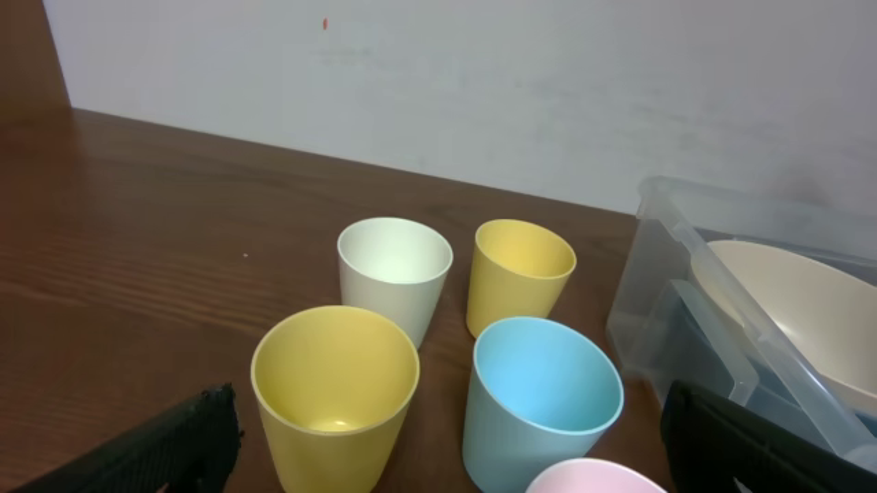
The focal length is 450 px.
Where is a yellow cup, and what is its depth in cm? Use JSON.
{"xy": [525, 258], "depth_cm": 35.8}
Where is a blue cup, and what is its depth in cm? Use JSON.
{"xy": [546, 390], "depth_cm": 27.1}
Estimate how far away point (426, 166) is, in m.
0.592
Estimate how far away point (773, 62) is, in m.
0.483
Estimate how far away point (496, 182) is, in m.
0.594
